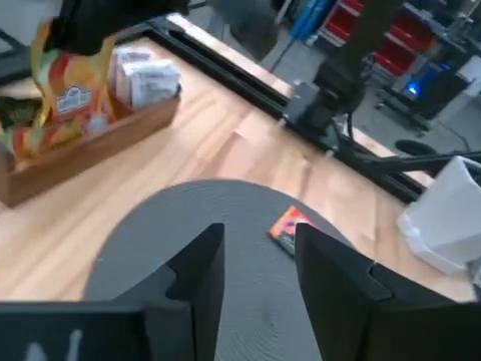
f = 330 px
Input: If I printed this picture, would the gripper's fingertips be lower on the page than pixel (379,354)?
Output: no
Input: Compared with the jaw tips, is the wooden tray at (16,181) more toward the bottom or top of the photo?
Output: top
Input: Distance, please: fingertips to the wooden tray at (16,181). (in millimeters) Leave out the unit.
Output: 255
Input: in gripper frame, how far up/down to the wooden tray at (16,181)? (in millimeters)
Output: down: 36
